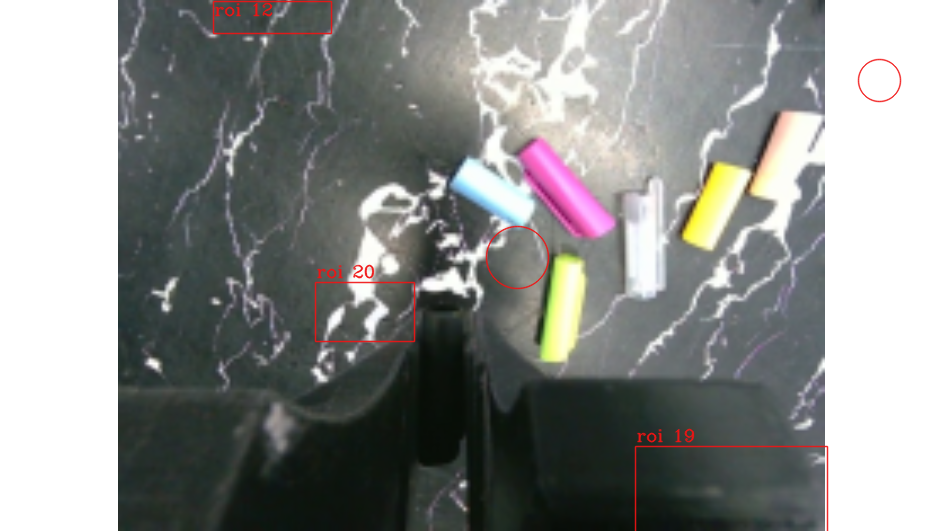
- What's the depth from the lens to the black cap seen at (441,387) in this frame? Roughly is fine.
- 0.12 meters
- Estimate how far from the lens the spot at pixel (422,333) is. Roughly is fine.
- 0.12 meters
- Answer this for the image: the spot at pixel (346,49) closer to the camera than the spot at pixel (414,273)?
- yes
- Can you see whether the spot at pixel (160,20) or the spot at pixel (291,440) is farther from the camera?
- the spot at pixel (160,20)
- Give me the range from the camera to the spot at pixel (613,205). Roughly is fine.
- 0.16 meters
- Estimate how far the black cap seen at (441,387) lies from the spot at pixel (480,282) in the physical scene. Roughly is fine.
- 0.06 meters
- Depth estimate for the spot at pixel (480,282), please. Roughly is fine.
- 0.17 meters
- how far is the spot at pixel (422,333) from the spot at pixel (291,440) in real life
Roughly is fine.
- 0.08 meters
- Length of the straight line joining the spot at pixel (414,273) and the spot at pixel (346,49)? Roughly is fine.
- 0.08 meters
